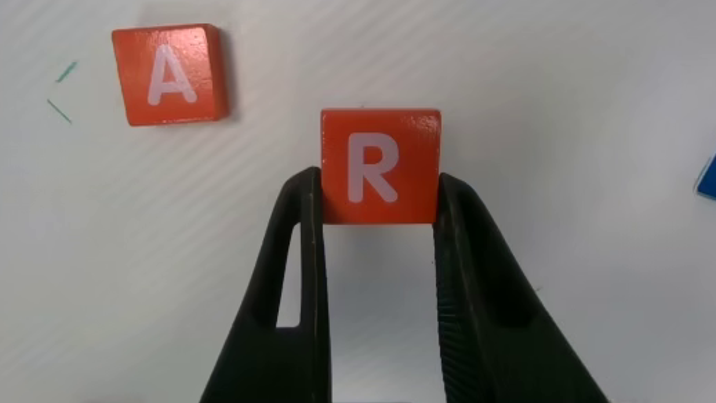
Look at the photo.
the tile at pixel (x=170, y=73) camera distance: 13cm
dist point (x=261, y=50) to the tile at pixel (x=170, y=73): 3cm
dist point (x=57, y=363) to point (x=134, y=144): 10cm
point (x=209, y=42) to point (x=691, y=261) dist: 19cm
